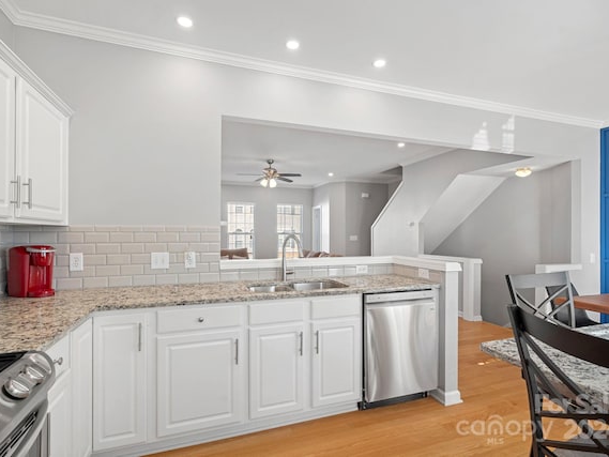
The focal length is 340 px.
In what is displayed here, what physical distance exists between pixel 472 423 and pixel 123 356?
2.39m

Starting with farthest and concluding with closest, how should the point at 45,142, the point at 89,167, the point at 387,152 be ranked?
the point at 387,152 > the point at 89,167 > the point at 45,142

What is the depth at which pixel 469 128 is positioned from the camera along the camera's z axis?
344 centimetres

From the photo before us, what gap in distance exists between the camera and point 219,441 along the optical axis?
2174 millimetres

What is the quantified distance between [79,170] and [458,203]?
17.9ft

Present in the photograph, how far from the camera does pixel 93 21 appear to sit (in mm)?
2227

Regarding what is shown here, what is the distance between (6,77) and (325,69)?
6.90ft

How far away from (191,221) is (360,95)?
1843 millimetres

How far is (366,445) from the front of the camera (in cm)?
215

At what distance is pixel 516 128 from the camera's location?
12.1 ft

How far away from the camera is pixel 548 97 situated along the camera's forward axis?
11.1 ft

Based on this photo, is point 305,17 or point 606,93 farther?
point 606,93

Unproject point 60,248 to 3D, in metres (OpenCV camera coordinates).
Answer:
(-1.65, 0.14, 2.26)

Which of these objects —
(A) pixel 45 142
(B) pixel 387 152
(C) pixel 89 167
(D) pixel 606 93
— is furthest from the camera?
(B) pixel 387 152

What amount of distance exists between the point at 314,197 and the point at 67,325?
8836mm

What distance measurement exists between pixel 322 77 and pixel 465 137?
161 centimetres

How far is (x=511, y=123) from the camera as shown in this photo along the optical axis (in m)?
3.66

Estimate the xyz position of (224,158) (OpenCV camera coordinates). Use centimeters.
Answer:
(-151, -131, 632)

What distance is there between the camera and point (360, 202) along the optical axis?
8.89m

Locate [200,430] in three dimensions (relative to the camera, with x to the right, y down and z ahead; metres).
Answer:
(-0.65, 1.26, 2.10)

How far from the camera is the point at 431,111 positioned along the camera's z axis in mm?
3291

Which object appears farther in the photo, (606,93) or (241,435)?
(606,93)
